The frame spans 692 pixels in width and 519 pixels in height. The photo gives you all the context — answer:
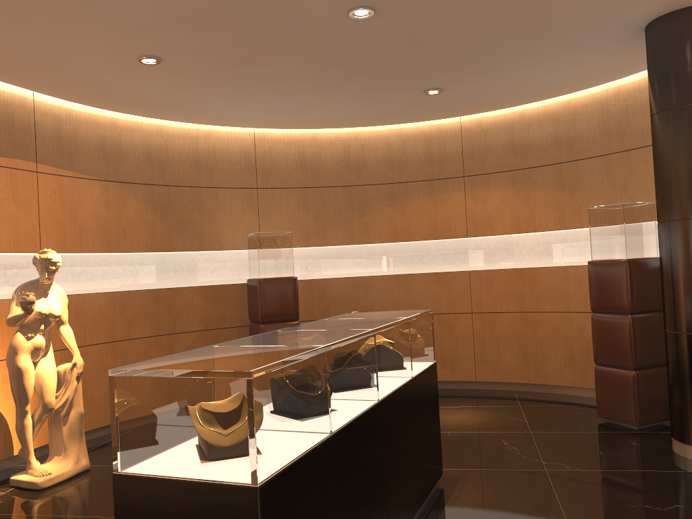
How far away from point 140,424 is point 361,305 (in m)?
5.50

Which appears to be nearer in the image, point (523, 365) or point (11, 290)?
point (11, 290)

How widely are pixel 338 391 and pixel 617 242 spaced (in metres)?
3.75

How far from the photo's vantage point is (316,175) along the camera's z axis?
753 centimetres

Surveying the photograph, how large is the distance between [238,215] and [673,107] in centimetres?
468

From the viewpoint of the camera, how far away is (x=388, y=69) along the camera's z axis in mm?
5377

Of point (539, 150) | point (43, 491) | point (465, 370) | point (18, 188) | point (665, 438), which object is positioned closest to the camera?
point (43, 491)

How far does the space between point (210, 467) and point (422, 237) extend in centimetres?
572

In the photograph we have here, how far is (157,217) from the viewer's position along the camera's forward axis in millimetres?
6636

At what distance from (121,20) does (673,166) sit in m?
4.09

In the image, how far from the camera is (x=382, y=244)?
7558 millimetres

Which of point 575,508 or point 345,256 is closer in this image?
point 575,508

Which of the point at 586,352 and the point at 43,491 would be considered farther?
the point at 586,352

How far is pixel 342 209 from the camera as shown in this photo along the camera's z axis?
7560 mm

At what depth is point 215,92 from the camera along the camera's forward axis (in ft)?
18.9

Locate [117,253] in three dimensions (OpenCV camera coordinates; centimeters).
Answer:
(-239, -7, 627)

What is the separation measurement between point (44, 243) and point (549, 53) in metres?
4.85

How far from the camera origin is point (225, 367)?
2072 mm

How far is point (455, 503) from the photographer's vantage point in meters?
3.86

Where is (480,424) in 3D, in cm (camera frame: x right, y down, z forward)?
(128, 157, 569)

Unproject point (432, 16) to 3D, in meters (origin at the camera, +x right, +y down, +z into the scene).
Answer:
(0.62, -1.74, 4.28)

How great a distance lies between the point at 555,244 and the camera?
22.2 ft

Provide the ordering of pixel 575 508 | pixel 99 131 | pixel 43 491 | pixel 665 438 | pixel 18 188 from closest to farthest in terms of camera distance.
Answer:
pixel 575 508
pixel 43 491
pixel 665 438
pixel 18 188
pixel 99 131
